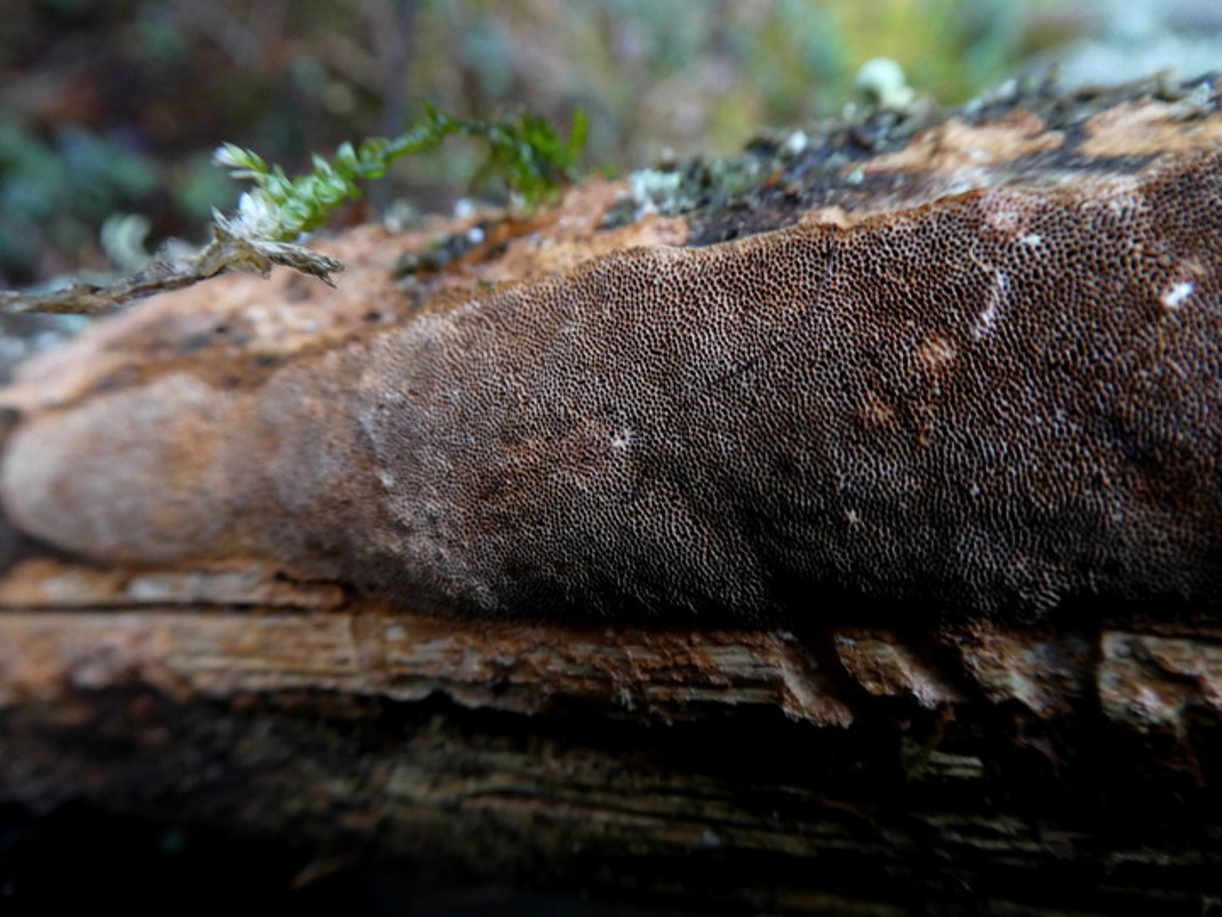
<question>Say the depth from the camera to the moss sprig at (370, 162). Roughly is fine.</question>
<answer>The depth is 5 centimetres.</answer>
